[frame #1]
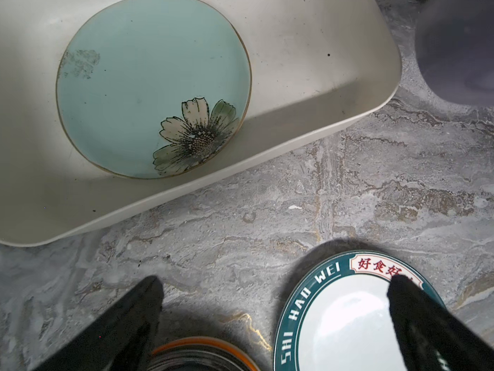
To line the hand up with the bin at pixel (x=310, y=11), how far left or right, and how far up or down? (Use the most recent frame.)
1.8 inches right and 4.2 inches up
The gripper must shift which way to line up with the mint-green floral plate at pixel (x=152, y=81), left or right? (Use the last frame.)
left
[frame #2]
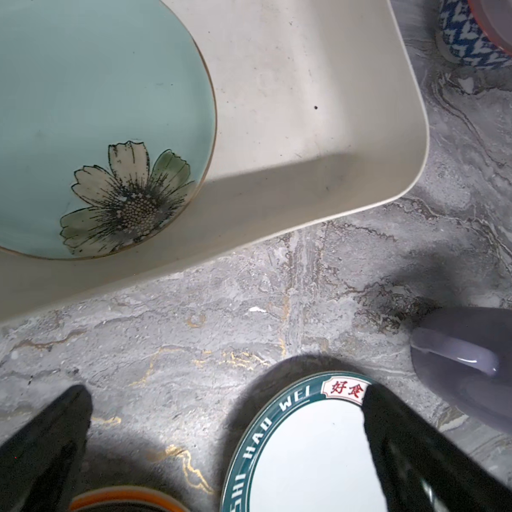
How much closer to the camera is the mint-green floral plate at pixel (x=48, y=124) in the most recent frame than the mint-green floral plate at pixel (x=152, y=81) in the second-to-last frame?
2.5 inches
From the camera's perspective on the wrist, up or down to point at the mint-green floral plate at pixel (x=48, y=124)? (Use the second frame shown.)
up
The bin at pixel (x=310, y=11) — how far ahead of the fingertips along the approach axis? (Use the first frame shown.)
11.4 inches
